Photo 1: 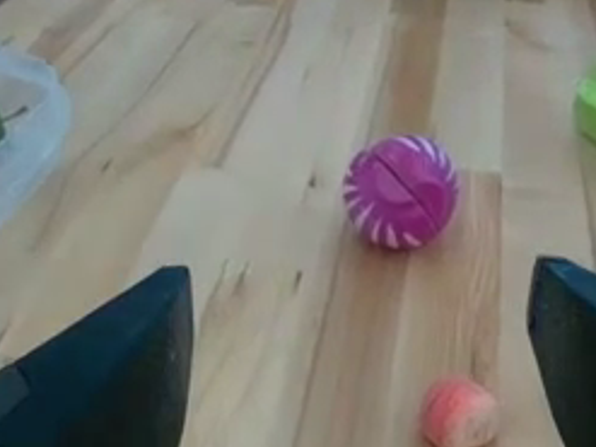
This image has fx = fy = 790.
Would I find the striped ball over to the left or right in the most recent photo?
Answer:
Right.
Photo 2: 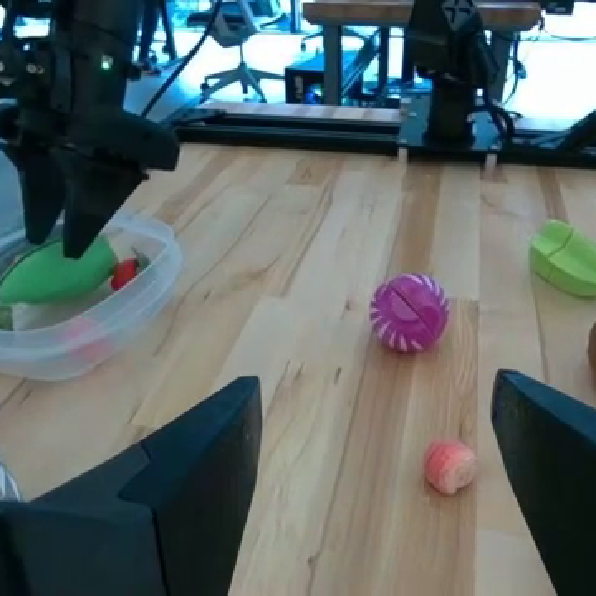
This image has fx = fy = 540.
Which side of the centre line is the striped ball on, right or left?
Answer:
Right.
